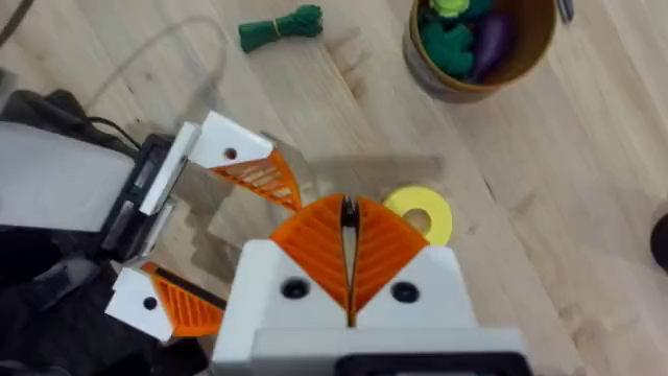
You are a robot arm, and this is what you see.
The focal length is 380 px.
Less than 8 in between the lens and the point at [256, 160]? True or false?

false

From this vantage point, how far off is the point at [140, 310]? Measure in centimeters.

29 cm

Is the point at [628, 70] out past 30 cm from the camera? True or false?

true

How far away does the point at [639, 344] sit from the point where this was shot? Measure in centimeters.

50 cm

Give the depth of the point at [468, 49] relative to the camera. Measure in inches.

17 in

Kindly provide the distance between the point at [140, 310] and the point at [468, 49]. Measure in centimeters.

41 cm

